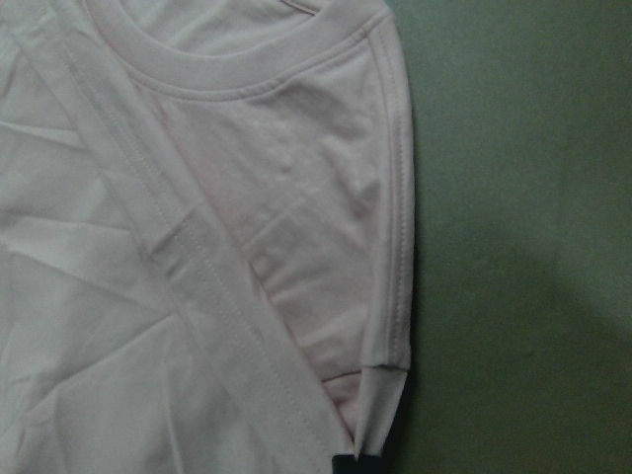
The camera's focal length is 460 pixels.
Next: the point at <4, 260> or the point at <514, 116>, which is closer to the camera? the point at <514, 116>
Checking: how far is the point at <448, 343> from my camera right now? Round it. 16 cm
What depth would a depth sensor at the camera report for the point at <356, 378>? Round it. 17 cm
